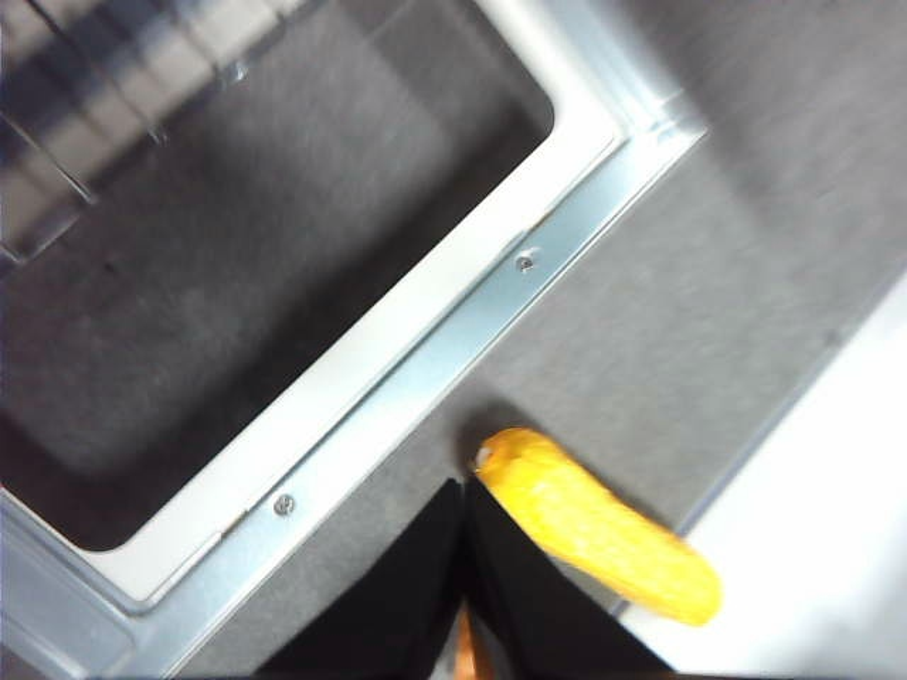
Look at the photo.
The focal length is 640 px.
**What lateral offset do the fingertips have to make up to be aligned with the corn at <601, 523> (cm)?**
5.5 to the right

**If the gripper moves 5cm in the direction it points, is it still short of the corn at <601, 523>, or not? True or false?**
true

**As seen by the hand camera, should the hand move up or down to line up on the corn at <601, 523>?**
down

